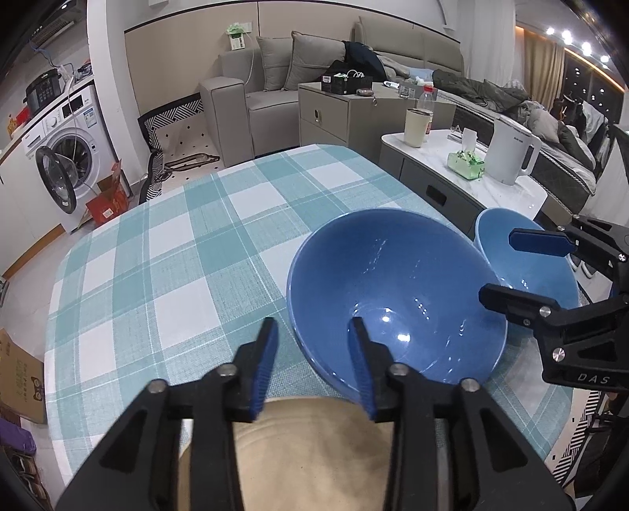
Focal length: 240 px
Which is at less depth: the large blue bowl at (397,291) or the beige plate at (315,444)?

the beige plate

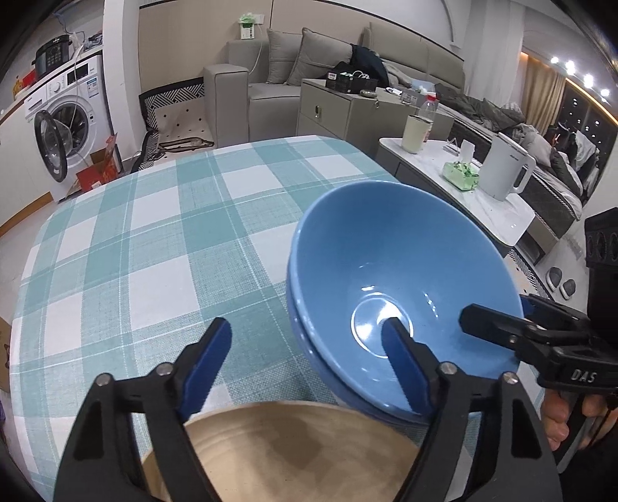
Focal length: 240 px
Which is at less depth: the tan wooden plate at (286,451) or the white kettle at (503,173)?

the tan wooden plate

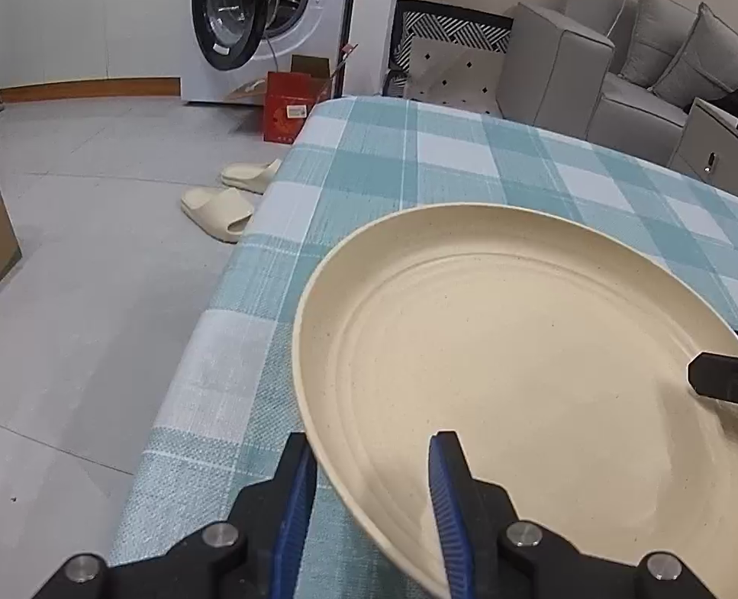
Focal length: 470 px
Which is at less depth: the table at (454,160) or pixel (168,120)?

the table at (454,160)

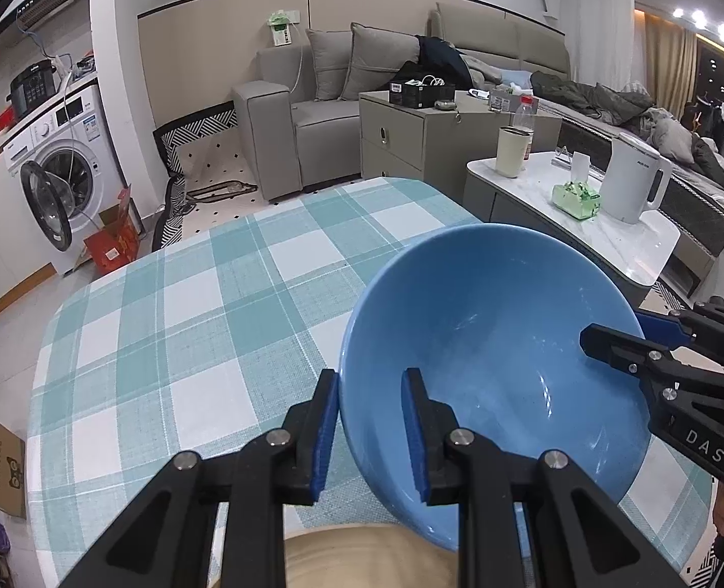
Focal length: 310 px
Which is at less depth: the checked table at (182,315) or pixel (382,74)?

the checked table at (182,315)

